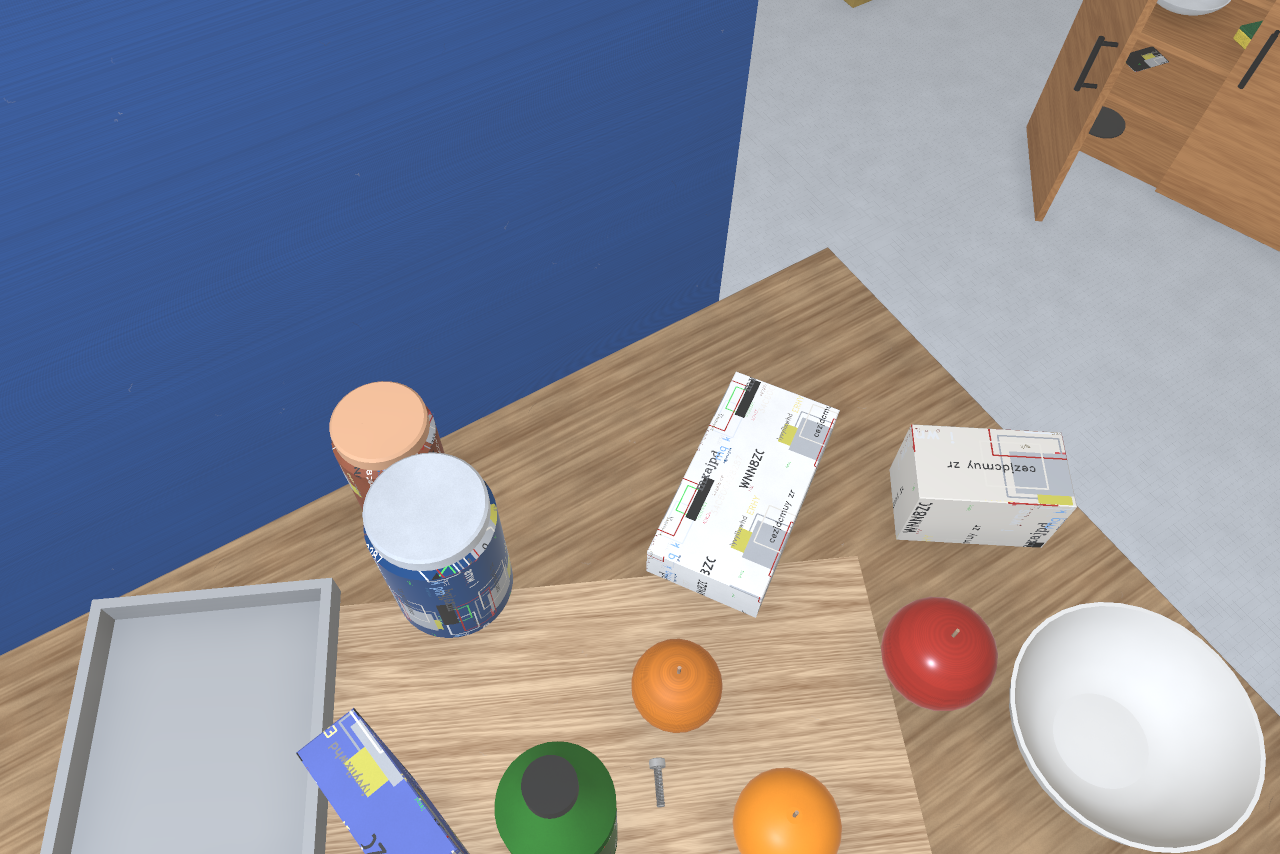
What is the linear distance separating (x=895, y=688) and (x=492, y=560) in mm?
300

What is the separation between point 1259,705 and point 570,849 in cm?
52.8

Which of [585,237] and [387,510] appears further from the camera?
[585,237]

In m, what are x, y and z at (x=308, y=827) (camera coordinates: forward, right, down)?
(0.628, -0.217, 0.262)

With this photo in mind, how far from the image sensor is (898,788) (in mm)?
672

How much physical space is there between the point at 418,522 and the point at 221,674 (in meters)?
0.217

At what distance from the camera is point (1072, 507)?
0.711 meters

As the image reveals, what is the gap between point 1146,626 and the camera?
688 millimetres

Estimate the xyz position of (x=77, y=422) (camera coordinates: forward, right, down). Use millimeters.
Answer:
(807, -473, -4)

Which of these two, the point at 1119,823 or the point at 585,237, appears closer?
the point at 1119,823

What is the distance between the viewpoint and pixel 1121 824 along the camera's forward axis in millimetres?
643

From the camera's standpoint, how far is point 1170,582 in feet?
4.944

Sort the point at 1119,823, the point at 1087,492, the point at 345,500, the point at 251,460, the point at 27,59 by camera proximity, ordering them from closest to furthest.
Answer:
the point at 27,59, the point at 1119,823, the point at 345,500, the point at 251,460, the point at 1087,492

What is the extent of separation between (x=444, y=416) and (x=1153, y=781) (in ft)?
2.514

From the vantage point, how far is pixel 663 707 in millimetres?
649

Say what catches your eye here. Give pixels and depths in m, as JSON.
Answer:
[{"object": "box", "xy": [742, 494], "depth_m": 0.749}]

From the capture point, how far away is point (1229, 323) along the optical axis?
5.850ft

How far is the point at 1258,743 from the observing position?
0.634m
